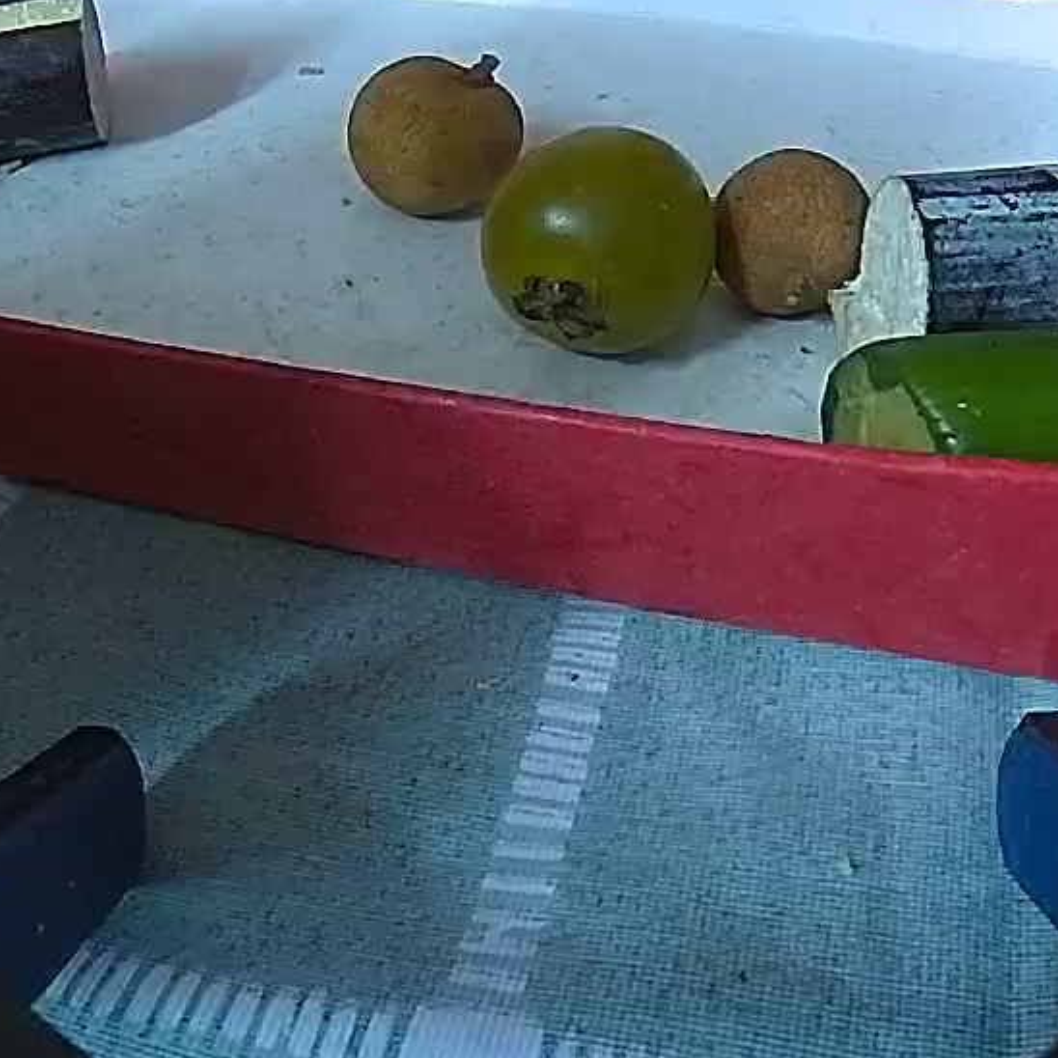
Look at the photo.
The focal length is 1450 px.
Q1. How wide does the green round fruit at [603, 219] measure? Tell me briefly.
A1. Around 0.034 m across.

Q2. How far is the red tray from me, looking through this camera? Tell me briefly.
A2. Roughly 0.159 m.

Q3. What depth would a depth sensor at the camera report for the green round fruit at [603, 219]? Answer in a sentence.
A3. The green round fruit at [603, 219] sits about 0.205 m away.

